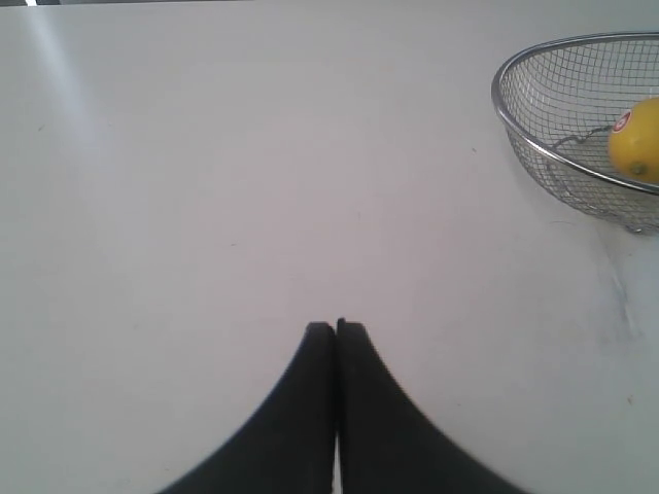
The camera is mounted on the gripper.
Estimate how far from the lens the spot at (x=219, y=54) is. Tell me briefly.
The scene depth at the spot at (x=219, y=54) is 21.3 inches.
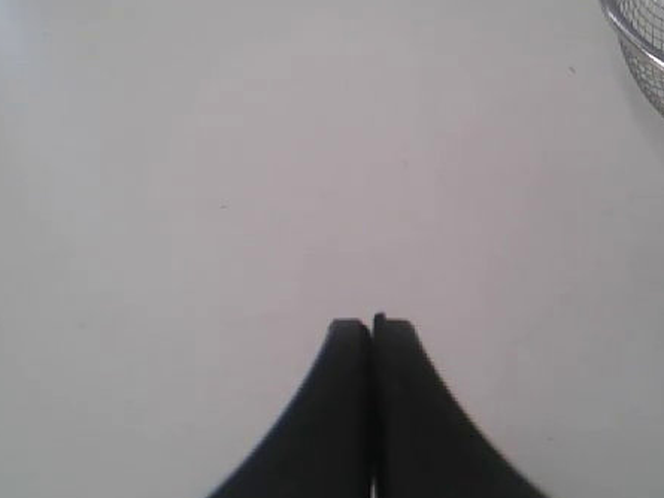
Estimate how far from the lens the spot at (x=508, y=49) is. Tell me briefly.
The scene depth at the spot at (x=508, y=49) is 16.0 inches.
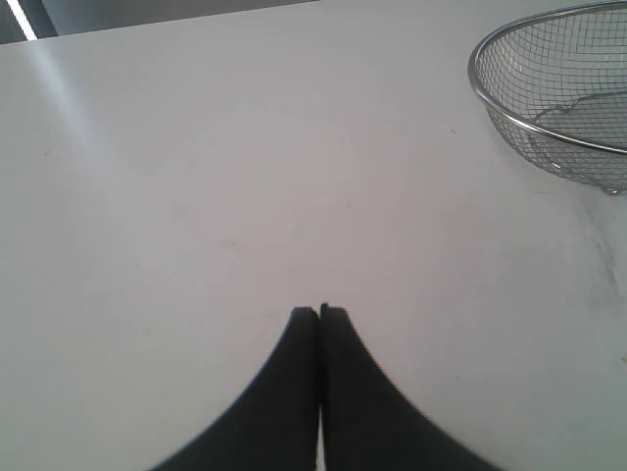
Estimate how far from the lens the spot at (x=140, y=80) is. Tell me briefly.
The scene depth at the spot at (x=140, y=80) is 21.0 inches.
